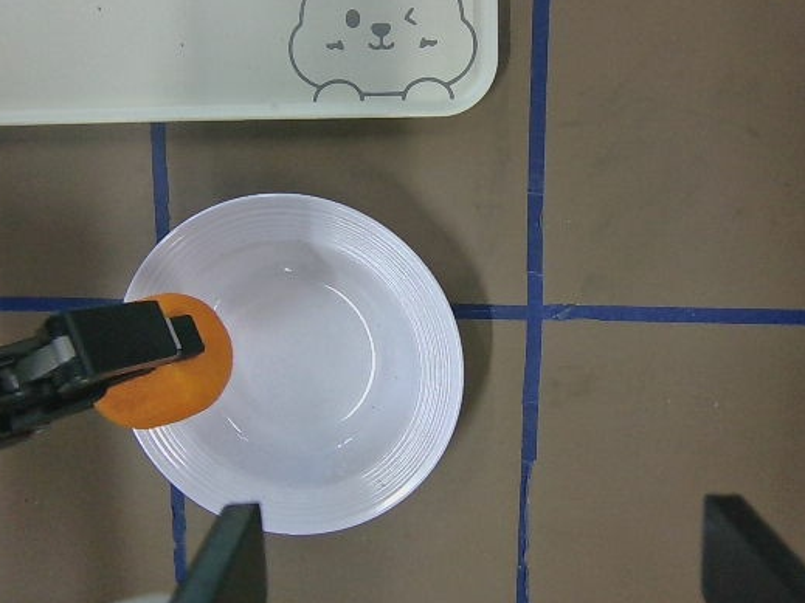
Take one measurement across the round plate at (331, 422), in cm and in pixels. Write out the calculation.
Physical span ≈ 22.3 cm
Edge pixels: (287, 194), (306, 533)
Apparent span = √((306 − 287)² + (533 − 194)²) = 340 px
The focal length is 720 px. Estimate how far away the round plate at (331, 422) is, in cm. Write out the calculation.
Depth = focal length × physical span ÷ apparent span = 720 × 22.3 ÷ 340 = 47.2 cm
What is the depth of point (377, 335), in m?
0.468
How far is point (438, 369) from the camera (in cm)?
45.1
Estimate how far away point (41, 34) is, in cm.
45.8
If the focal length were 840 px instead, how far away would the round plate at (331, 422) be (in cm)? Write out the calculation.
Depth = focal length × physical span ÷ apparent span = 840 × 22.3 ÷ 340 = 55.1 cm
